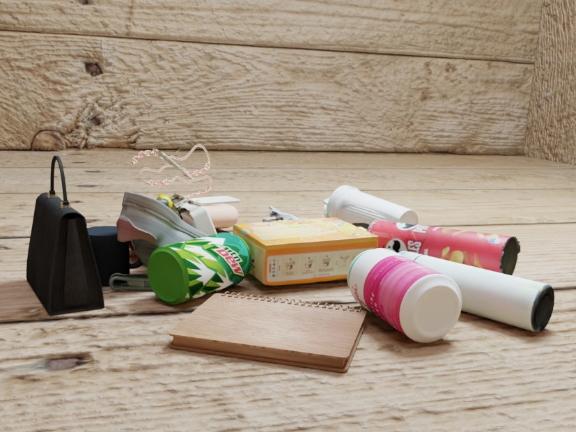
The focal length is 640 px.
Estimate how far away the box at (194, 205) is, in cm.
114.6
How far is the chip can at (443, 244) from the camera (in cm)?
100.1
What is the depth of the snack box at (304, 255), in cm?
103.4
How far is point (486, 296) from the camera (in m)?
0.871
